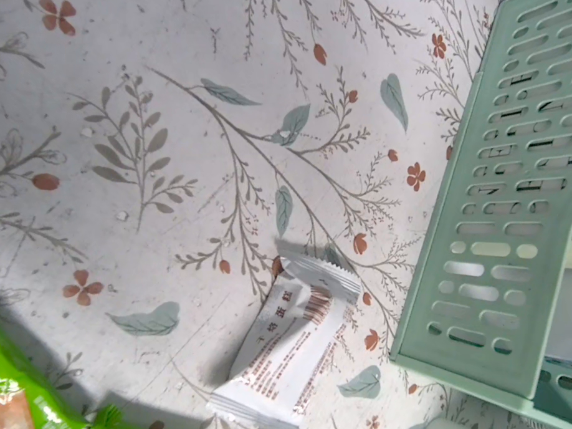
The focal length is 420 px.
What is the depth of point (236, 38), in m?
0.191
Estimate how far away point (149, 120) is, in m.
0.171
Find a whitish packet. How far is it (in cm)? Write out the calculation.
Location: (265, 392)
Edge pixels: (250, 328), (322, 359)
Apparent size = sqrt((322 - 250)^2 + (359 - 328)^2) = 78 px
True size: about 3.8 cm
Depth = focal length * true size / apparent size = 420 * 3.8 / 78 = 20.5 cm
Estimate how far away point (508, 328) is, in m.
0.214
